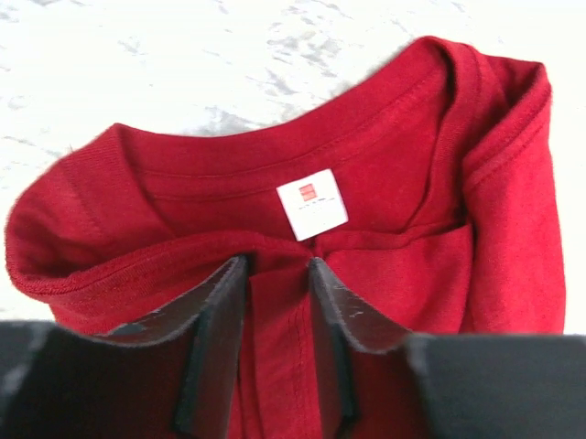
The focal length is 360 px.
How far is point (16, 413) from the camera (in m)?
0.032
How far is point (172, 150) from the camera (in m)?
0.142
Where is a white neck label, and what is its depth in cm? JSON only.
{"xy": [312, 203], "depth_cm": 16.2}
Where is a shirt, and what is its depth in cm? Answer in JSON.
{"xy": [394, 128], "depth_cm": 16.5}
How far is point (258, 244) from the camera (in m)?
0.153
